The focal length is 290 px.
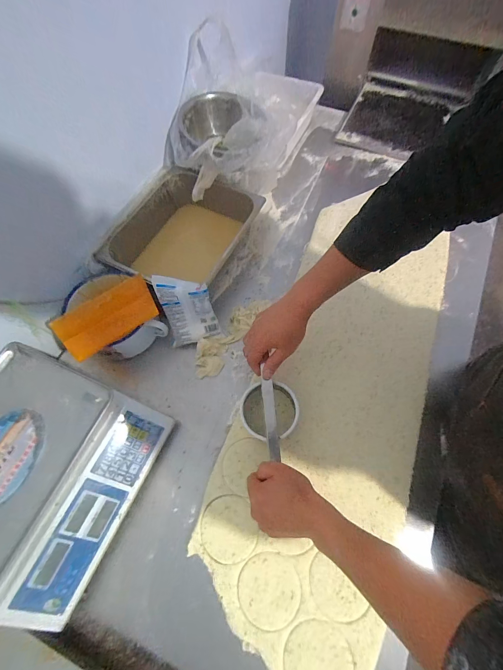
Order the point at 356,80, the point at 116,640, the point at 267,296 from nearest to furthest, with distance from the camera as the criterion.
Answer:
1. the point at 116,640
2. the point at 267,296
3. the point at 356,80

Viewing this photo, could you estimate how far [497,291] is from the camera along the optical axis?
5.661 ft

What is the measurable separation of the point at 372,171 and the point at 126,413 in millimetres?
933

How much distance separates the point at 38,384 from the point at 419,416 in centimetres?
70.0

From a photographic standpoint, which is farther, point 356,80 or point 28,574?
point 356,80

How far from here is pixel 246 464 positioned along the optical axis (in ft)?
1.755

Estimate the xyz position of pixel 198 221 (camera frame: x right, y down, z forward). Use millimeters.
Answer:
(-147, -318, 805)

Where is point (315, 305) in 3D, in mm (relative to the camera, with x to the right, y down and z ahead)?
(107, -49, 480)

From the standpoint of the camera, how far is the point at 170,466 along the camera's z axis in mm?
540

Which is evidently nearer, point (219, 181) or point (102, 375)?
point (102, 375)

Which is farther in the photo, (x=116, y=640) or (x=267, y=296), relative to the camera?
(x=267, y=296)

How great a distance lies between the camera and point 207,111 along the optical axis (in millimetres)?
719

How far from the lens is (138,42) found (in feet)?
2.117

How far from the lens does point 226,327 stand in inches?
25.44

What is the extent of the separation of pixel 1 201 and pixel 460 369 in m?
0.919

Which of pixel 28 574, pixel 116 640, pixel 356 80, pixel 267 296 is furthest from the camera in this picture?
pixel 356 80

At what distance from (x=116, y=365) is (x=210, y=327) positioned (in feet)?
0.702

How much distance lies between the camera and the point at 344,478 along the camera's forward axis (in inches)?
20.53

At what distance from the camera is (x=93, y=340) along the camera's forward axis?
21.08 inches

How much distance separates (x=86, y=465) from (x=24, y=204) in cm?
45.8

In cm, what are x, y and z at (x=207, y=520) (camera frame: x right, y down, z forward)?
(-7.6, 32.2, 50.1)

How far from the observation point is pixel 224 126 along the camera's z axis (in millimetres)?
766

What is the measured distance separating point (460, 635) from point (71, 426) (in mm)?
530
